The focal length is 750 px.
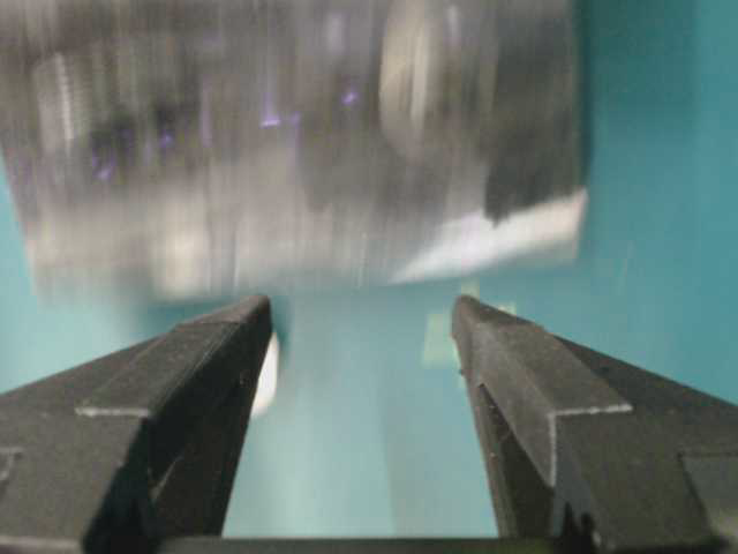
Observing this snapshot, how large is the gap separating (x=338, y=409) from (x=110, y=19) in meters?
0.132

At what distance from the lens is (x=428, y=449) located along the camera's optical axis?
0.811 ft

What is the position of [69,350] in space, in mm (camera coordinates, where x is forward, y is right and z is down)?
(239, -94, 20)

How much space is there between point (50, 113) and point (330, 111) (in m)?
0.071

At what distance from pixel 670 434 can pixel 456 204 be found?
11.7cm

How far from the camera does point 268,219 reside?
19.7 cm

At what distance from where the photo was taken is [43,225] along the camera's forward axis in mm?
200

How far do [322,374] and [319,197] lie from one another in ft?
0.223

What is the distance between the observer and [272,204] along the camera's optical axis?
0.195m

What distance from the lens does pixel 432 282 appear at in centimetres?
22.7

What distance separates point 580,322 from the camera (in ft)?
0.753

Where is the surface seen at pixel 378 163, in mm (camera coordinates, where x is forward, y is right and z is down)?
(190, 4, -32)

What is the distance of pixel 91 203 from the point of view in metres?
0.197

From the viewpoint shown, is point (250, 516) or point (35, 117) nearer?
point (35, 117)

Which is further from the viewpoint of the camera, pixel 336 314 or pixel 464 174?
pixel 336 314

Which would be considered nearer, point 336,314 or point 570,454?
point 570,454

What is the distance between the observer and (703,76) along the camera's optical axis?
0.670 feet
